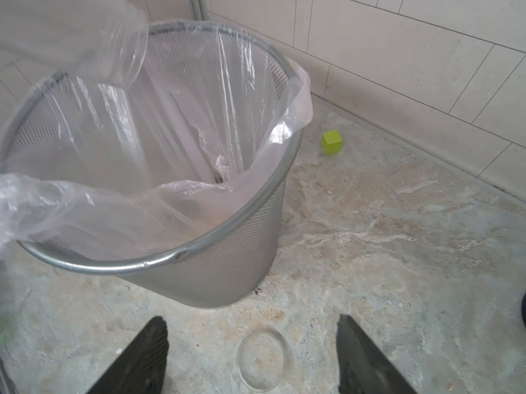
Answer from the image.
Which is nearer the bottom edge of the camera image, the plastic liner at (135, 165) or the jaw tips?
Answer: The jaw tips are closer to the bottom edge than the plastic liner at (135, 165).
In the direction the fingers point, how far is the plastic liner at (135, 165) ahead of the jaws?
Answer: Something like 24.1 centimetres.
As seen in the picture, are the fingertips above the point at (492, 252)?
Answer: No.
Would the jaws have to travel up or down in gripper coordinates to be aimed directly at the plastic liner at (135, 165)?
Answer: The gripper should go down.
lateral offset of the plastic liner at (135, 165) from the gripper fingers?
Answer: About 14.2 centimetres to the left.
